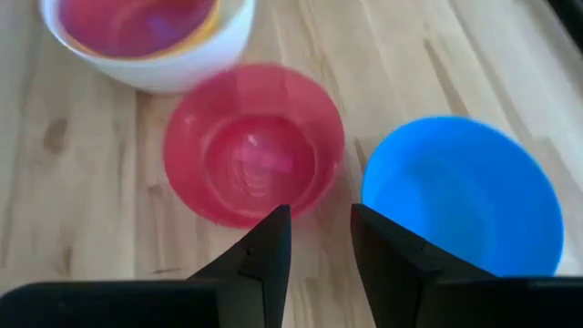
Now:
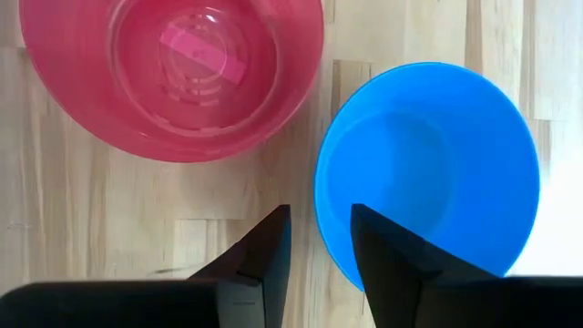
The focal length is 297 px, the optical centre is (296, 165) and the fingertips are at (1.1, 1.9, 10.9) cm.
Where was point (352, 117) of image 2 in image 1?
[380, 174]
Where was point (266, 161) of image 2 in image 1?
[324, 224]
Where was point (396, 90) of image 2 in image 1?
[405, 144]
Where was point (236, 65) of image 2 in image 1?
[285, 159]
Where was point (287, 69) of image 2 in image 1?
[322, 152]
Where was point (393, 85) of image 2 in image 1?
[402, 140]
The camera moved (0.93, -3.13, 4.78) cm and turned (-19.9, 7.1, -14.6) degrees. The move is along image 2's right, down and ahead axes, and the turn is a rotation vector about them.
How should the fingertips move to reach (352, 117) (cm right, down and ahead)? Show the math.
Same point in image 1: (380, 174)
Lens distortion: small
Corrected for the turn = (380, 174) rotated by (19.9, -7.1, 14.6) degrees = (352, 87)
Parallax in y = 87 - 117 = -30 px
Pixels from centre = 87 - 165 = -78 px
Depth = (focal length × move down - pixels from centre × move ahead) / parallax = (297 × (-3.13) - (-78) × 4.78) / (-30) = (-929.61 - (-372.84)) / (-30) = -556.77 / (-30) = 18.6 cm
Right of the camera = (x - centre x) × depth / focal length = (352 - 296) × 18.6 / 297 = 3.5 cm
Down from the camera = (y - centre y) × depth / focal length = (117 - 165) × 18.6 / 297 = -3.0 cm
Offset = (right, down, depth) - fingertips = (3.5, -3.0, 18.6) - (1.1, 1.9, 10.9) = (2.4, -4.9, 7.7) cm
Is that point where the fingertips would close? no
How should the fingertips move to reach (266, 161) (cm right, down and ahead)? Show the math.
Same point in image 1: (324, 224)
Lens distortion: small
Corrected for the turn = (324, 224) rotated by (19.9, -7.1, 14.6) degrees = (285, 121)
Parallax in y = 121 - 161 = -40 px
Pixels from centre = 121 - 165 = -44 px
Depth = (focal length × move down - pixels from centre × move ahead) / parallax = (297 × (-3.13) - (-44) × 4.78) / (-40) = (-929.61 - (-210.32)) / (-40) = -719.29 / (-40) = 18.0 cm
Right of the camera = (x - centre x) × depth / focal length = (266 - 296) × 18.0 / 297 = -1.8 cm
Down from the camera = (y - centre y) × depth / focal length = (161 - 165) × 18.0 / 297 = -0.2 cm
Offset = (right, down, depth) - fingertips = (-1.8, -0.2, 18.0) - (1.1, 1.9, 10.9) = (-2.9, -2.1, 7.1) cm
Is that point where the fingertips would close? no
